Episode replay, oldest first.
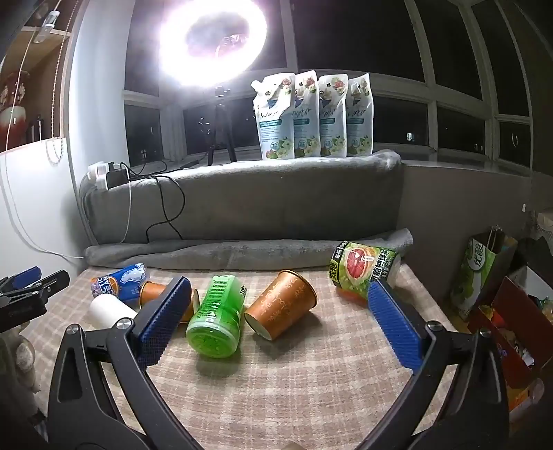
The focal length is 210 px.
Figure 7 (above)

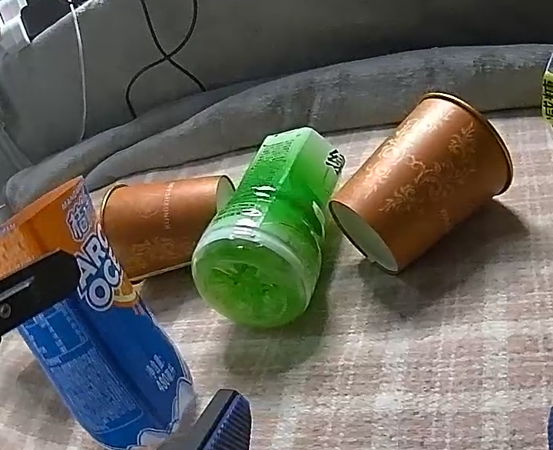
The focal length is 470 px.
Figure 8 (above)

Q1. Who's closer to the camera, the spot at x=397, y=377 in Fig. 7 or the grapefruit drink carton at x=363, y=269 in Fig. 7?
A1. spot at x=397, y=377 in Fig. 7

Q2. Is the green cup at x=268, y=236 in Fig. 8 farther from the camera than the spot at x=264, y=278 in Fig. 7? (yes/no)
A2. no

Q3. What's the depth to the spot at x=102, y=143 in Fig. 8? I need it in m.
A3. 0.514

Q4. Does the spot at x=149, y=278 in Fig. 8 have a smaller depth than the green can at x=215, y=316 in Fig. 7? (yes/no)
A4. no

